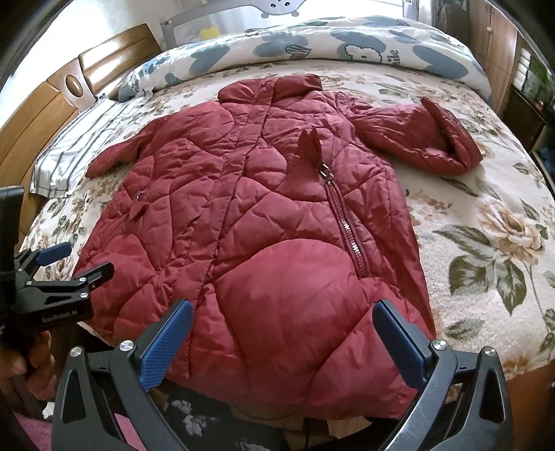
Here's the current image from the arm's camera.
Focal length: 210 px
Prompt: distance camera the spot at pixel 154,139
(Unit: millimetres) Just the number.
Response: 361

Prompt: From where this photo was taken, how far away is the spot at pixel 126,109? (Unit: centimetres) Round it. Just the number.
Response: 70

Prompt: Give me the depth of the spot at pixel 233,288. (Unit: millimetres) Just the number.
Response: 193

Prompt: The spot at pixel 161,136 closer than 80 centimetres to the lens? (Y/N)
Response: Y

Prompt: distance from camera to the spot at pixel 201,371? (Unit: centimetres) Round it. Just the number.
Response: 16

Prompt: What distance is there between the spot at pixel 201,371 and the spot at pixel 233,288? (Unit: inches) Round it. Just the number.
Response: 4

